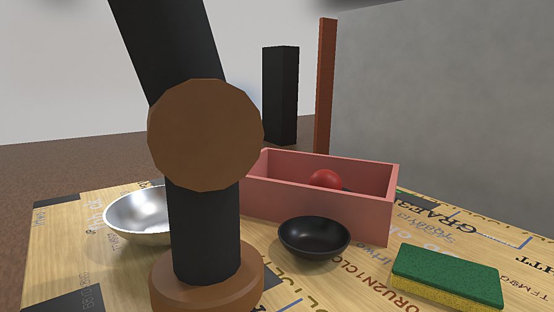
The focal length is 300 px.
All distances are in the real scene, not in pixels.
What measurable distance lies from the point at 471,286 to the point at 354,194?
177 mm

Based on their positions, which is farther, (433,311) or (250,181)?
(250,181)

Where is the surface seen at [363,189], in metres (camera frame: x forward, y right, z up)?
(0.636, 0.185, -0.072)

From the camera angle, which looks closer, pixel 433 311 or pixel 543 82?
pixel 433 311

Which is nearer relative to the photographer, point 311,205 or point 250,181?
point 311,205

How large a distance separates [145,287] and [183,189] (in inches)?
6.42

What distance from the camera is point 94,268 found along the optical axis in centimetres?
39.4

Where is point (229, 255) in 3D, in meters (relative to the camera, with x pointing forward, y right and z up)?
(0.321, -0.051, -0.106)

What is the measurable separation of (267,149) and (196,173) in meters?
0.45

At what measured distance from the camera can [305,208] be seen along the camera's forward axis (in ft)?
1.60

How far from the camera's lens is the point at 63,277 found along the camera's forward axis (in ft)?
1.24

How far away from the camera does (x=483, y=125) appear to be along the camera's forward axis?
2.184ft

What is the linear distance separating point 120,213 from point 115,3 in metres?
0.34

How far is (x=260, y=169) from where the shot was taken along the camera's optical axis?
2.244 ft

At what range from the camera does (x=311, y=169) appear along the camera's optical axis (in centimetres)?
67.4

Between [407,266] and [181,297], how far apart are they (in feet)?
0.87

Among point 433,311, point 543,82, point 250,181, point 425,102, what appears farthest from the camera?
point 425,102

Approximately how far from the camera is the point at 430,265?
370 mm

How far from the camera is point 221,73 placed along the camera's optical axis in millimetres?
282

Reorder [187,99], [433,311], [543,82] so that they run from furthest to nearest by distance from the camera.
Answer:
1. [543,82]
2. [433,311]
3. [187,99]

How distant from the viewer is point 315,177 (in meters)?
0.53

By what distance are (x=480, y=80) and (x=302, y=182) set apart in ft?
1.48

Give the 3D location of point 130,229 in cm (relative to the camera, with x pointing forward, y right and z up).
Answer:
(47.0, -23.0, -11.5)
